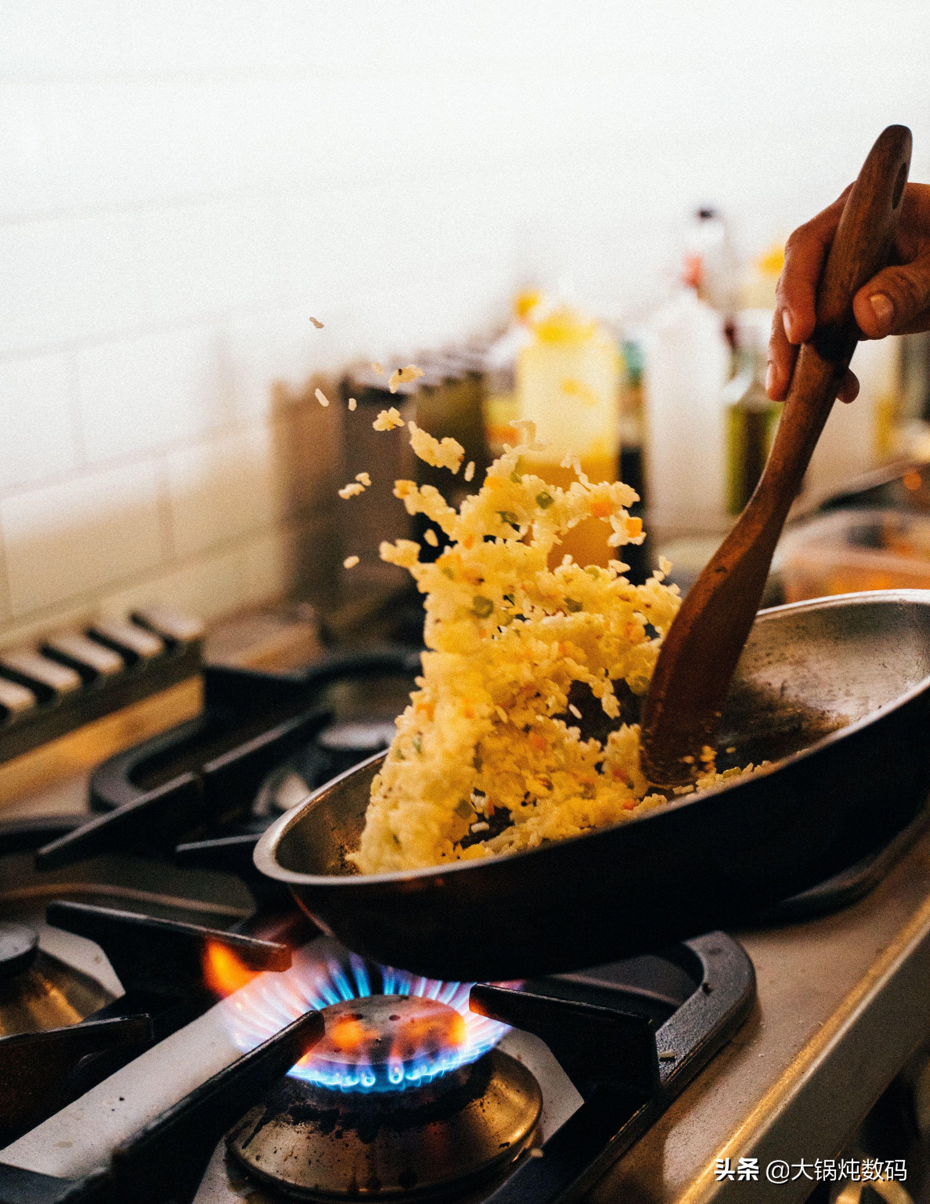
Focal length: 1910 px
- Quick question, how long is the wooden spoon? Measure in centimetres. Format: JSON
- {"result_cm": 31.0}
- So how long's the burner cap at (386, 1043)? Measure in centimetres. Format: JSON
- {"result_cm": 7.0}
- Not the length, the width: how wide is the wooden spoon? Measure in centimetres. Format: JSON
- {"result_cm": 6.3}
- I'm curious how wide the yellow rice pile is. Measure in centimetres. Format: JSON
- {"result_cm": 14.2}
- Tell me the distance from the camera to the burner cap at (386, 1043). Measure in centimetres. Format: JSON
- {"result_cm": 85.2}
